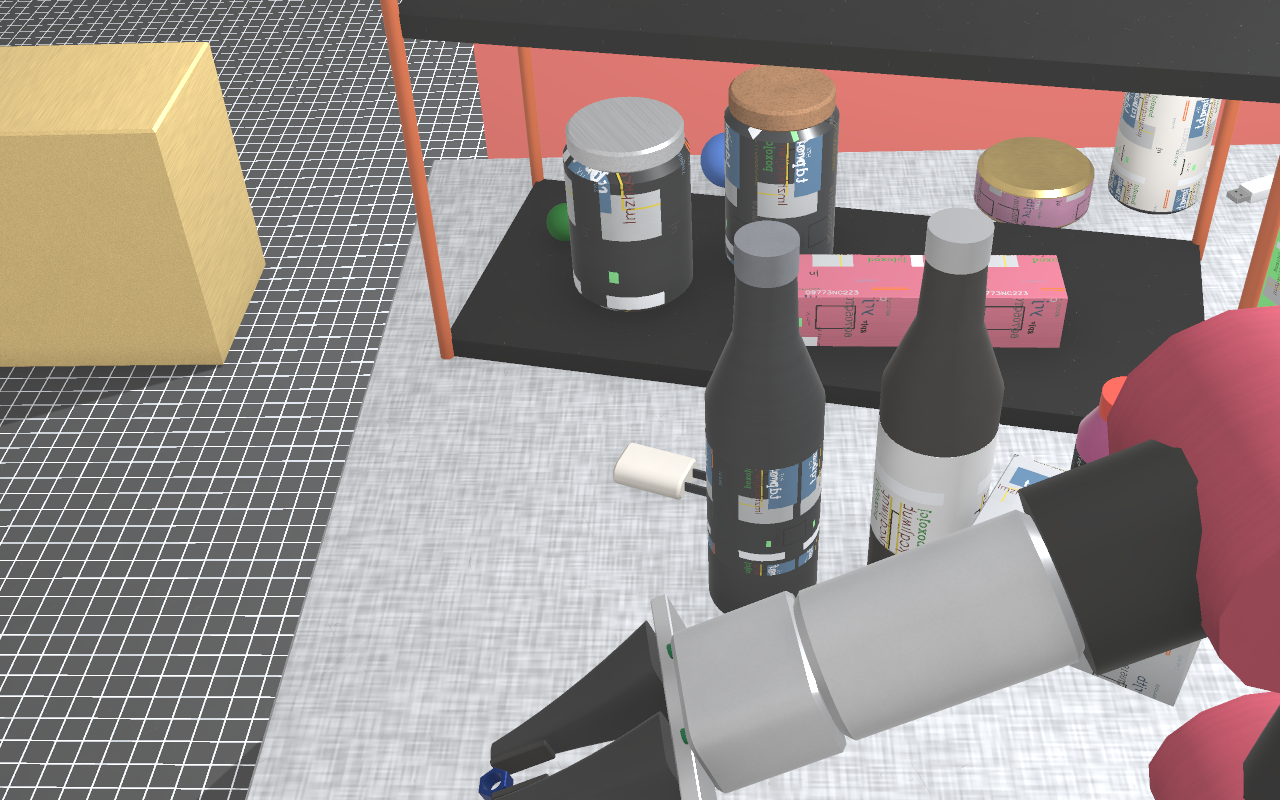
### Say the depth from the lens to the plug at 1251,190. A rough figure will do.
Approximately 107 centimeters

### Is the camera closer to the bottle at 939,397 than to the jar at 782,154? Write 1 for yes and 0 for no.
1

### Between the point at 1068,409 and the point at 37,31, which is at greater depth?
The point at 37,31

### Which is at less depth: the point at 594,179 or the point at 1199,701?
The point at 1199,701

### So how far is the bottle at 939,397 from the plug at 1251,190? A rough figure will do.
Approximately 52 centimeters

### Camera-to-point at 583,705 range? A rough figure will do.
Approximately 46 centimeters

